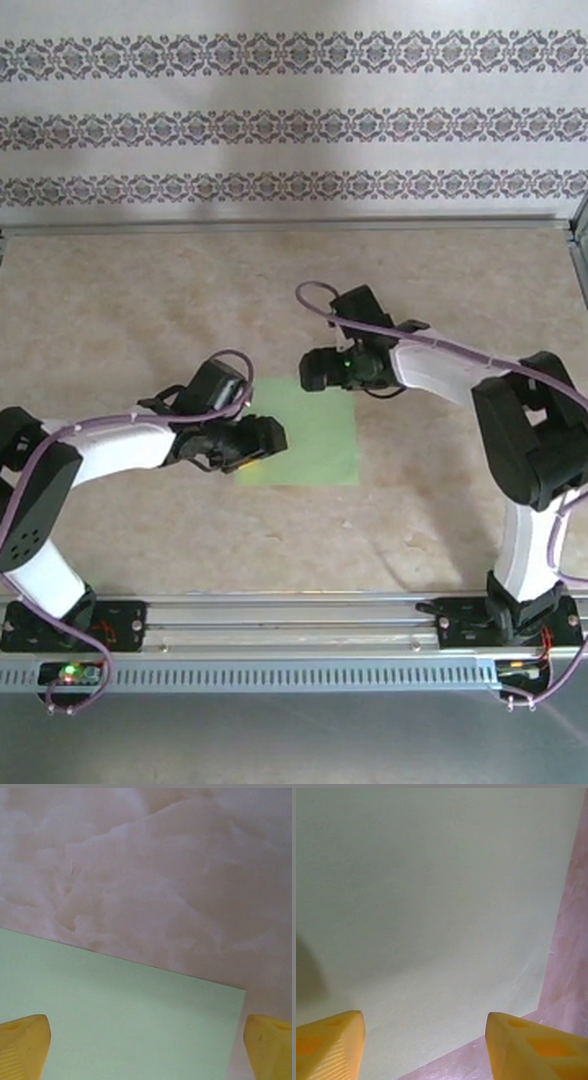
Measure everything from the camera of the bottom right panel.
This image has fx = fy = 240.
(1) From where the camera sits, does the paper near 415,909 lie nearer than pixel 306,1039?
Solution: No
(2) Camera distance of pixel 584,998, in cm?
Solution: Around 28.8 cm
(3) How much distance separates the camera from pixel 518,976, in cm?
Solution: Around 17.4 cm
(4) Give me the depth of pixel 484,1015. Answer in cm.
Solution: Around 15.8 cm
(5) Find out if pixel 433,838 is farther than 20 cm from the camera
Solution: No
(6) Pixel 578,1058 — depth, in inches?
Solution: Around 2.4 in
